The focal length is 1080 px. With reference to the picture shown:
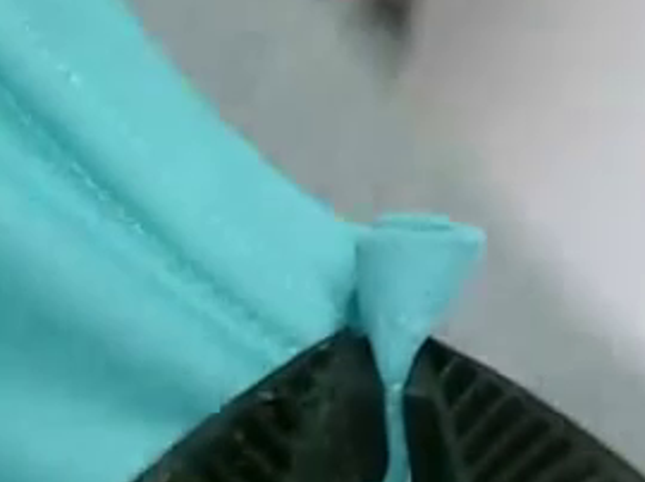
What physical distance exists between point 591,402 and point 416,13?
2.031 ft

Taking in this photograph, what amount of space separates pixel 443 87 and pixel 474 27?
65 millimetres

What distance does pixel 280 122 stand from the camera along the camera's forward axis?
1.323ft

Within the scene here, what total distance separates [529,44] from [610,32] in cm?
8.1

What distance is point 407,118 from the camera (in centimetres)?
47.0

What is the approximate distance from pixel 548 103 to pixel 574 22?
0.08 meters

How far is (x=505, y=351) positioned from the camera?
17.79 inches

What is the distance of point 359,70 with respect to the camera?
457mm

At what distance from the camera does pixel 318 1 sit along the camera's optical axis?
1.493 feet

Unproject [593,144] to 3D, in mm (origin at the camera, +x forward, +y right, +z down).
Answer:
(791, 202, -72)

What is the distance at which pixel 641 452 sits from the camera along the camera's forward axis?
50.3cm

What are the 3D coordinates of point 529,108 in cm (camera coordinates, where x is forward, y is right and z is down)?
(85.7, 16.5, -10.7)

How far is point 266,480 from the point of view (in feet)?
0.35

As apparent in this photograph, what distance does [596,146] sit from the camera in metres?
0.79

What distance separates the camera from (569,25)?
0.87 metres

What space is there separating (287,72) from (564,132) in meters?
0.44

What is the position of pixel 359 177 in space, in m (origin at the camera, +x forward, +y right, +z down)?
(0.427, 0.014, -0.025)
